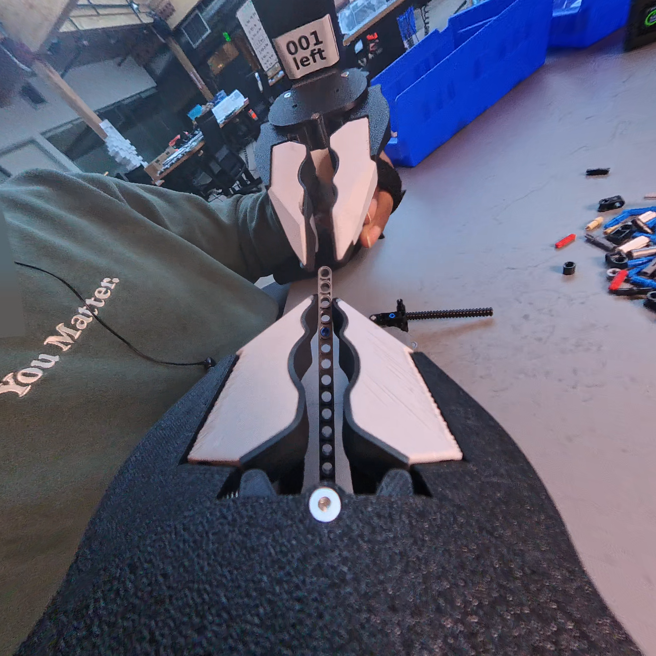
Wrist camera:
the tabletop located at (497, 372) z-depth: 0.197 m
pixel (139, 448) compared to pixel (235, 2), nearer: pixel (139, 448)
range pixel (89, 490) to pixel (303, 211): 0.241 m
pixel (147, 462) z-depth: 0.063 m
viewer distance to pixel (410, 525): 0.049 m
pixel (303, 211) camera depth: 0.164 m
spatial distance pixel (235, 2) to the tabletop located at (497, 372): 7.260 m
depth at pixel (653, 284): 0.177 m
